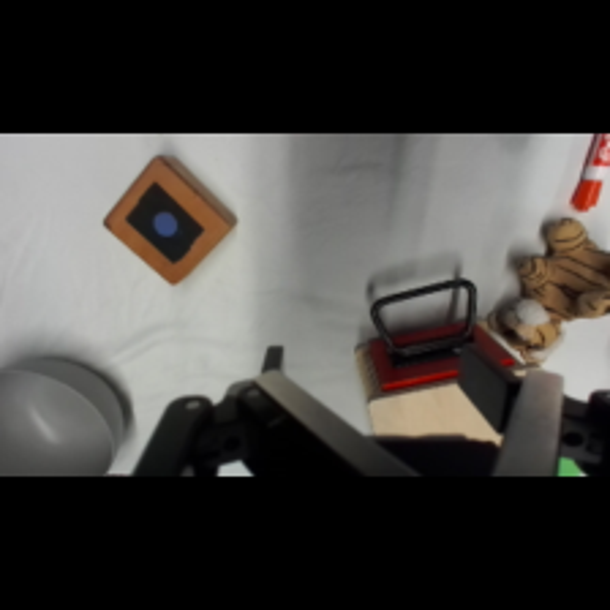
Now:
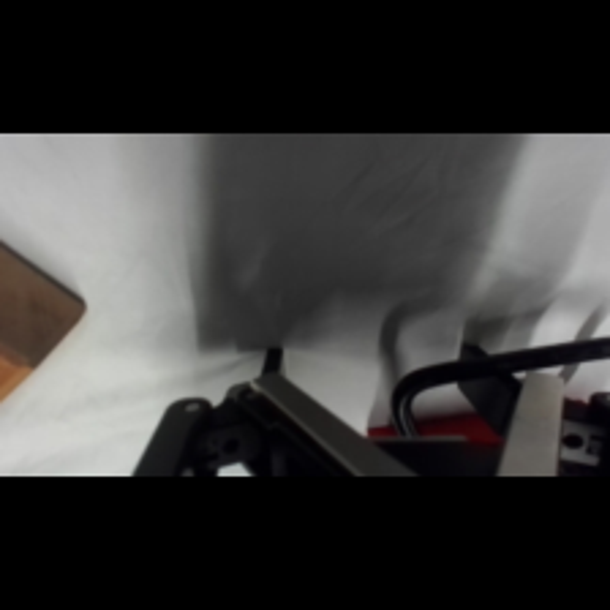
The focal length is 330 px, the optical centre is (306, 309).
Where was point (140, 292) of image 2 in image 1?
[258, 212]
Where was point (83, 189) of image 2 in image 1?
[244, 172]
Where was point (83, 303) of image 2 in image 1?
[236, 218]
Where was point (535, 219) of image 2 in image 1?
[407, 170]
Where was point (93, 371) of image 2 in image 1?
[235, 253]
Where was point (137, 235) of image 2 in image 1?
[260, 188]
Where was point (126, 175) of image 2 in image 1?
[259, 166]
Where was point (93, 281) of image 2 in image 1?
[242, 208]
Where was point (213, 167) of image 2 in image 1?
[288, 160]
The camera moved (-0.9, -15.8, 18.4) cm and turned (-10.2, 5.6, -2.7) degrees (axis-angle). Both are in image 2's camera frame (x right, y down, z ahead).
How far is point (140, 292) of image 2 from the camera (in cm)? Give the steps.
In image 1: (258, 212)
Lens distortion: small
Without the rotation = (258, 212) rotated by (10.2, -5.6, 2.7) degrees = (226, 138)
Disparity in y = 138 - 292 = -154 px
Pixels from centre = 138 - 309 = -171 px
Depth = (focal length × move down - pixels from centre × move ahead) / disparity = (330 × (-15.8) - (-171) × 18.4) / (-154) = (-5214 - (-3146.4)) / (-154) = -2067.6 / (-154) = 13.4 cm
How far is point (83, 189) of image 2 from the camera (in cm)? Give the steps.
In image 1: (244, 172)
Lens distortion: small
Without the rotation = (244, 172) rotated by (10.2, -5.6, 2.7) degrees = (211, 88)
Disparity in x = 211 - 83 = 128 px
Pixels from centre = 211 - 306 = -95 px
Depth = (focal length × move right - pixels from centre × move ahead) / disparity = (330 × (-0.9) - (-95) × 18.4) / 128 = (-297 - (-1748)) / 128 = 1451 / 128 = 11.3 cm
